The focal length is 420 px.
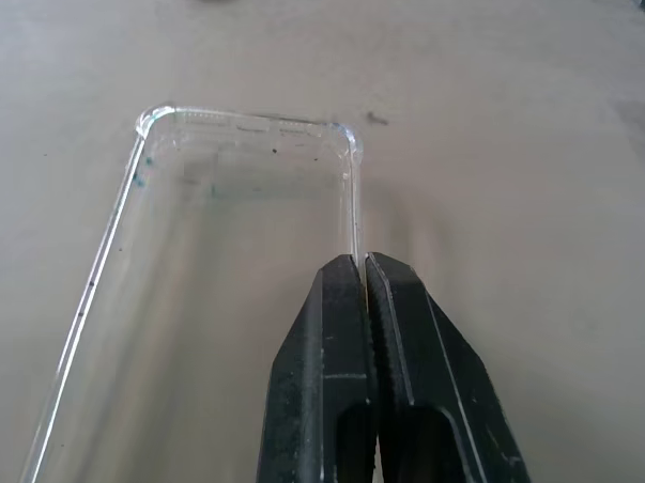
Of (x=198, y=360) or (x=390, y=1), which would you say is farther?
(x=390, y=1)

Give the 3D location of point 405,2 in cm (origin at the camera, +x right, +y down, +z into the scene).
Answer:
(4.2, -12.0, 20.9)

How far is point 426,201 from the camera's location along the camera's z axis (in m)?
0.133

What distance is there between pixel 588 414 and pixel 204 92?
0.149 meters

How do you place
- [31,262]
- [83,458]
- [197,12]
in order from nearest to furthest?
[83,458] < [31,262] < [197,12]

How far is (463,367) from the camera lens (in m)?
0.062

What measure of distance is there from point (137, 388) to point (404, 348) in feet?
0.205

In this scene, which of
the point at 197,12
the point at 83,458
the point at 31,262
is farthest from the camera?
the point at 197,12

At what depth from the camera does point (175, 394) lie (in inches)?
3.62

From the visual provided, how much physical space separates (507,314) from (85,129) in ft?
0.448

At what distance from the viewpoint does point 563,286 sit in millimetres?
120

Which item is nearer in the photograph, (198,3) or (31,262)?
(31,262)

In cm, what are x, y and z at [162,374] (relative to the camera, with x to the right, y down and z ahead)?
(-3.6, 3.0, 9.4)

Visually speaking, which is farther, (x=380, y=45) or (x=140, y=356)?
(x=380, y=45)

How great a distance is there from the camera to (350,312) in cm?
7.1

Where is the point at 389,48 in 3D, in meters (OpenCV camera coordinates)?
(0.029, -0.084, 0.183)

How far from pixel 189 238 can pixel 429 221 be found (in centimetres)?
7.0

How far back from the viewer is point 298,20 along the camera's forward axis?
0.186 m

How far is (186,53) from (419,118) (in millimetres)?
92

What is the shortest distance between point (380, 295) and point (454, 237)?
58 millimetres

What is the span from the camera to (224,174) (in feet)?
0.422

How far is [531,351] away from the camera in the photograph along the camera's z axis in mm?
107

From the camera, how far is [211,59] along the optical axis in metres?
0.160
